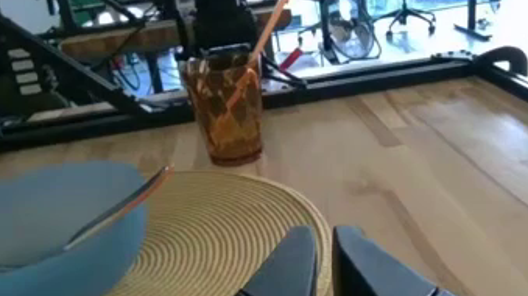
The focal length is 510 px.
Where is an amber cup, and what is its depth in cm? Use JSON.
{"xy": [218, 78], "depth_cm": 52.9}
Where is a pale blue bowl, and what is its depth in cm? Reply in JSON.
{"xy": [11, 223], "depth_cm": 42.7}
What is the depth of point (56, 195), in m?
0.44
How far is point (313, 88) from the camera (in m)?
0.74
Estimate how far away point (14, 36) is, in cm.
65.6
